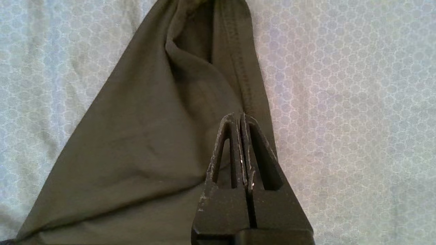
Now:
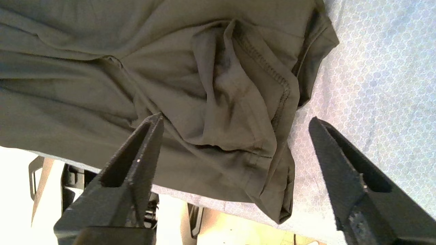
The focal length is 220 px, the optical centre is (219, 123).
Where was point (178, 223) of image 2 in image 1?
out of view
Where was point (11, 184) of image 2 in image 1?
out of view
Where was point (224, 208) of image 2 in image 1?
out of view
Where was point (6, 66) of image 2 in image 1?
out of view
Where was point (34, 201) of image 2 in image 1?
out of view
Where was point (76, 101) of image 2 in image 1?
out of view
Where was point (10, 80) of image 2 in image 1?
out of view
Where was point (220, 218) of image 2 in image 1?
out of view
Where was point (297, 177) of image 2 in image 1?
out of view
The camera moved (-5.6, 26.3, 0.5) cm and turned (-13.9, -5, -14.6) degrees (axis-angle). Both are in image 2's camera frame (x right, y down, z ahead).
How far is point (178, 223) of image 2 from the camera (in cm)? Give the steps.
Same point in image 1: out of view, so can't triangulate
Depth by eye ≈ 66.2 cm
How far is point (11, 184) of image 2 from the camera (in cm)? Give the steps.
Same point in image 1: out of view, so can't triangulate
Depth by eye ≈ 71.2 cm
